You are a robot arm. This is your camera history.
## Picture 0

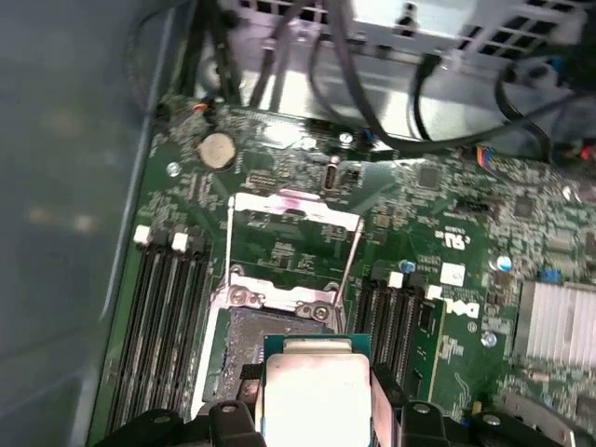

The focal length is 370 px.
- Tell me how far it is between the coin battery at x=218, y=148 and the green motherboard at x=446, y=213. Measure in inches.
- 5.4 inches
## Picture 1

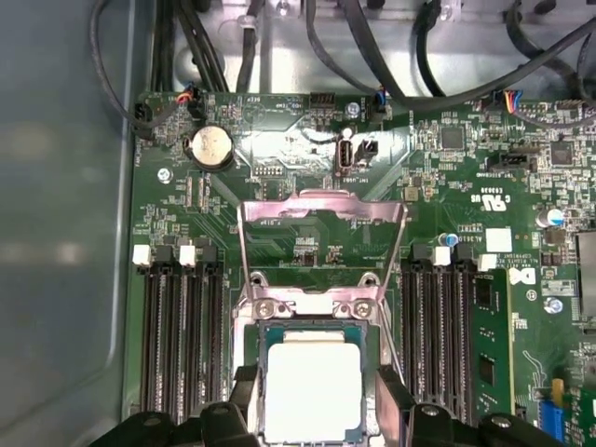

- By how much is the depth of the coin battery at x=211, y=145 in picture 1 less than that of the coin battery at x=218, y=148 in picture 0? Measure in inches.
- 1.1 inches
